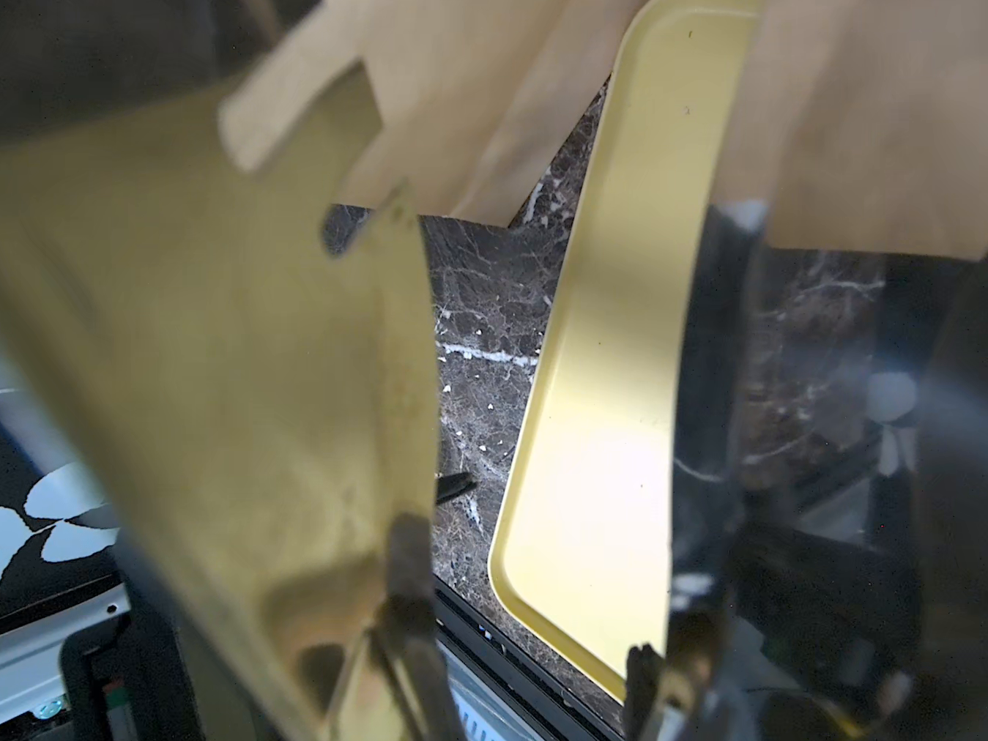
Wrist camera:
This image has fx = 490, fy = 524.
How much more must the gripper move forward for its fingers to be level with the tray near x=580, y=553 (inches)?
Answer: 7.8 in.
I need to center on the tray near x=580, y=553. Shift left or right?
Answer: Right.
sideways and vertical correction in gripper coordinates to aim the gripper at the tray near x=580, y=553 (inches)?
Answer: Right 1.4 in and down 6.4 in.
